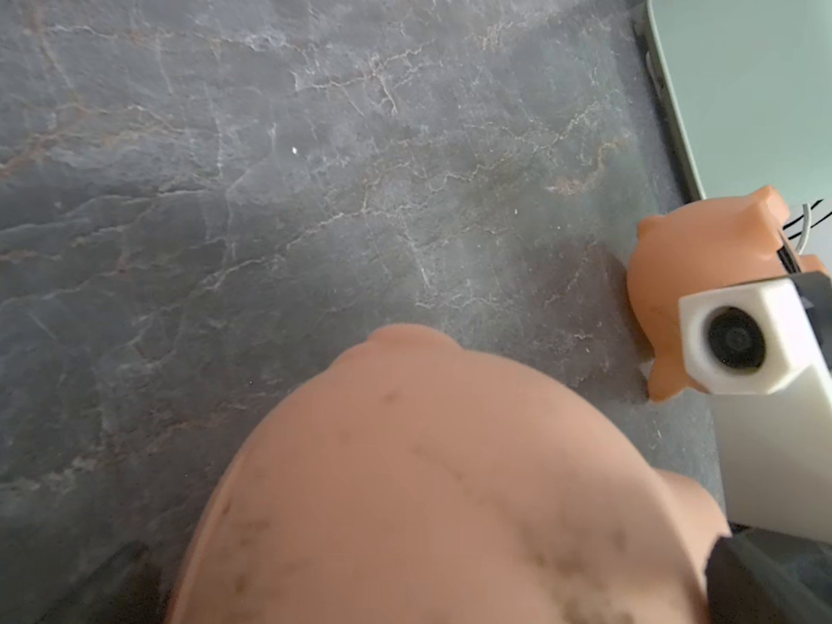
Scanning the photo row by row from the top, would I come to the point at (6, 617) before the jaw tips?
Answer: No.
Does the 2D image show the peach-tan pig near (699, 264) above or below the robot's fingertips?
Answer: The peach-tan pig near (699, 264) appears above the robot's fingertips in the 2D image.
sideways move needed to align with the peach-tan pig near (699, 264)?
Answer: Just about 15.7 centimeters right.
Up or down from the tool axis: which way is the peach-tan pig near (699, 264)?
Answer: The gripper should go down.
